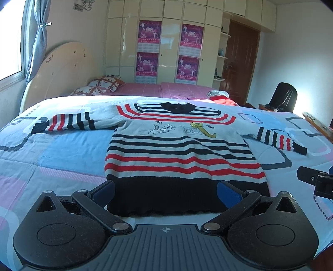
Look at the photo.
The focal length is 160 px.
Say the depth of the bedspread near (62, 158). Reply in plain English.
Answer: It's roughly 0.35 metres from the lens.
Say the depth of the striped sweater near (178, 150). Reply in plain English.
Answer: It's roughly 0.43 metres from the lens.
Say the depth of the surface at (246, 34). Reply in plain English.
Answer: It's roughly 2.59 metres from the lens.
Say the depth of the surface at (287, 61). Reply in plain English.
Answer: It's roughly 2.01 metres from the lens.
